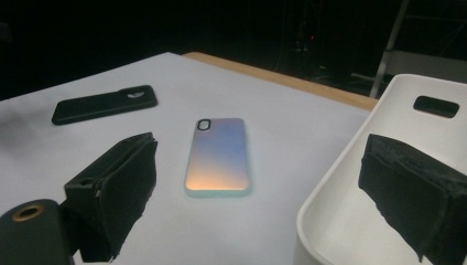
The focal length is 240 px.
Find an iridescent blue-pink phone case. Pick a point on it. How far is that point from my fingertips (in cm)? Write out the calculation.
Where the fingertips would meet: at (252, 145), depth ~ 11.2 cm
Iridescent blue-pink phone case: at (220, 154), depth ~ 30.0 cm
Forward = object depth - fingertip depth = 30.0 - 11.2 = 18.8 cm
Right of the fingertips ~ -2.4 cm
Down from the fingertips ~ 2.1 cm
Total distance = sqrt(forward**2 + right**2 + down**2) = sqrt(18.8**2 + (-2.4)**2 + 2.1**2) = 19.1 cm
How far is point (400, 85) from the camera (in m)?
0.277
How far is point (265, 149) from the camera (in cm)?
32.0
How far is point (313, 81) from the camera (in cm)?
201.8
